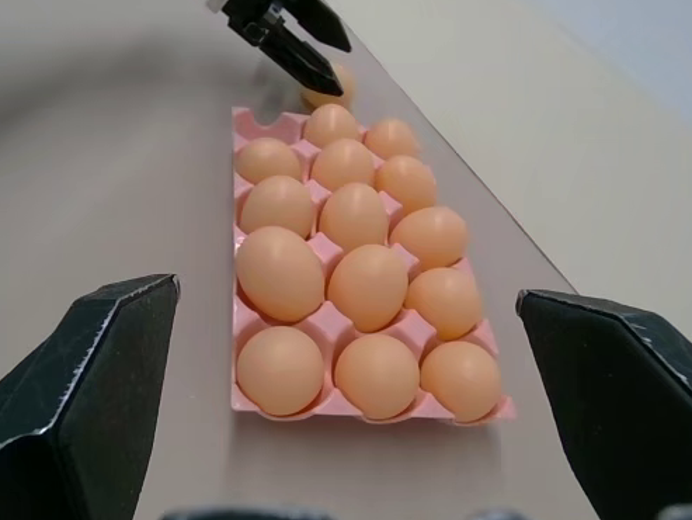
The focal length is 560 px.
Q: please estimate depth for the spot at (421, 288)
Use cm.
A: ~29.5 centimetres
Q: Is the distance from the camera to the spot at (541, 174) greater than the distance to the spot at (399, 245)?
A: yep
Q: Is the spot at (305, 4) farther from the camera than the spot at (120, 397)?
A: yep
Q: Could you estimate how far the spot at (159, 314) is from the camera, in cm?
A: ~9.2 centimetres
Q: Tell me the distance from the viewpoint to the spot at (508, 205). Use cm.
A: ~43.9 centimetres
